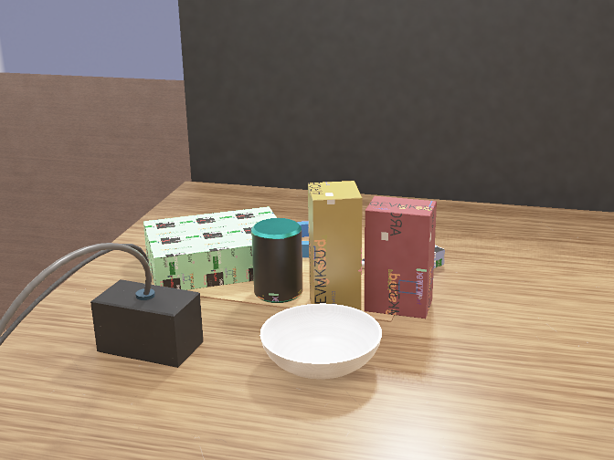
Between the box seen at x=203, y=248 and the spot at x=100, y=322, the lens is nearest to the spot at x=100, y=322.
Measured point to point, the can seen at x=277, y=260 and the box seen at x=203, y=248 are 13.6 centimetres apart.
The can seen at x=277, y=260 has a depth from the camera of 120.8 centimetres.
